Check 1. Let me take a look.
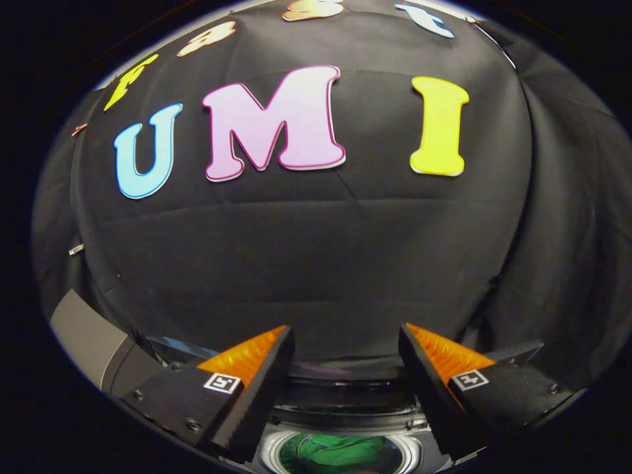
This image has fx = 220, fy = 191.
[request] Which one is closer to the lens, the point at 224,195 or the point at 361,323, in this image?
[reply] the point at 224,195
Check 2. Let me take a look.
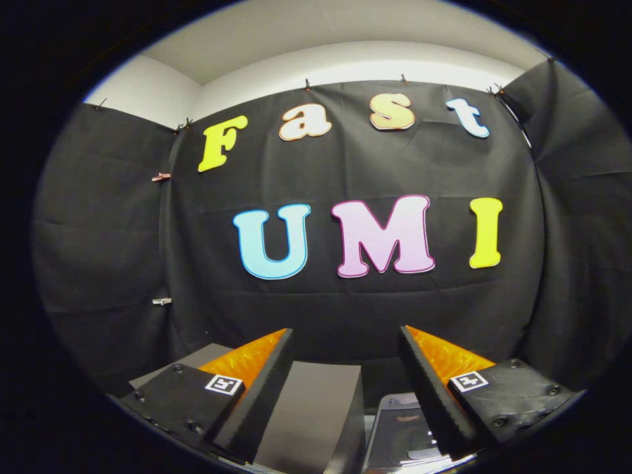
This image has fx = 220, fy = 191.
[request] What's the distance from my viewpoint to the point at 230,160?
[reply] 0.923 m
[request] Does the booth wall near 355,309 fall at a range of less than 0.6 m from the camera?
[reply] nope
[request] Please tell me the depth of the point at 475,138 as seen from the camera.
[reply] 0.678 m
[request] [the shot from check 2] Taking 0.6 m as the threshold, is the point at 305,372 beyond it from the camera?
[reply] nope
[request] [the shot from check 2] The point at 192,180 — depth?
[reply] 0.973 m
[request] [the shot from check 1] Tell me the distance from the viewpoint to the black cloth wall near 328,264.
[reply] 0.580 m
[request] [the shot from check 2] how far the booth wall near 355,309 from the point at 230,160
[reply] 0.938 m
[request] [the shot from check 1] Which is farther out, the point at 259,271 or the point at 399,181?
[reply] the point at 259,271
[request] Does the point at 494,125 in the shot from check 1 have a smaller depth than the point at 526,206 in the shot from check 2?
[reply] yep
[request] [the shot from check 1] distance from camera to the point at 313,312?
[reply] 0.645 m
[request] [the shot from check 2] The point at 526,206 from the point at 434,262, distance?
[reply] 0.569 m
